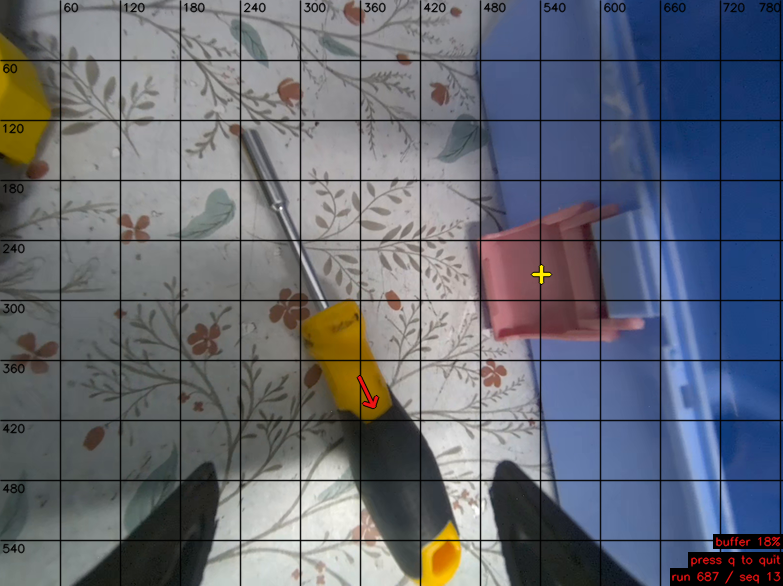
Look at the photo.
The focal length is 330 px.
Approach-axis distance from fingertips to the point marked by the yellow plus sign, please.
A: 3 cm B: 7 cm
B
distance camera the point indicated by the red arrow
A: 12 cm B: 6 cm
A
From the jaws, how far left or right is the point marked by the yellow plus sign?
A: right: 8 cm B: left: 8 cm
A
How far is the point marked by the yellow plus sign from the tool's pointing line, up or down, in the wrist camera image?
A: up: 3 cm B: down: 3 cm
A
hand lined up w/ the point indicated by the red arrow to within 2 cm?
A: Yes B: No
A
